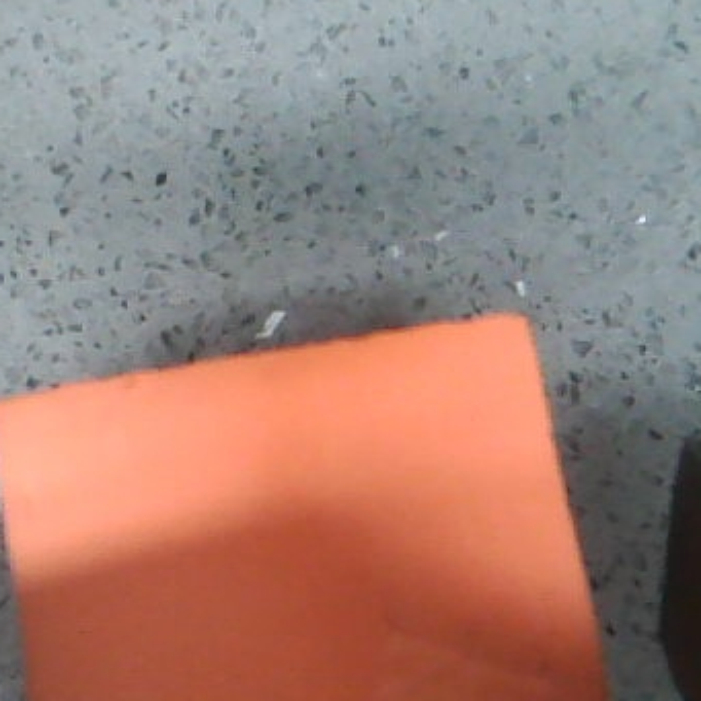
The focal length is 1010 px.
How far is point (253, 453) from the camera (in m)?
0.106
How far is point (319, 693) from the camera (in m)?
0.100
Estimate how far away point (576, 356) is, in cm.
17.4
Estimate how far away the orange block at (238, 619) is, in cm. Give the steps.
Physical span ≈ 5.7 cm
Edge pixels: (25, 650), (582, 570)
Span in the image = √((582 − 25)² + (650 − 570)²) = 563 px
Depth = focal length × physical span / span in the image = 1010 × 5.7 / 563 = 10.2 cm
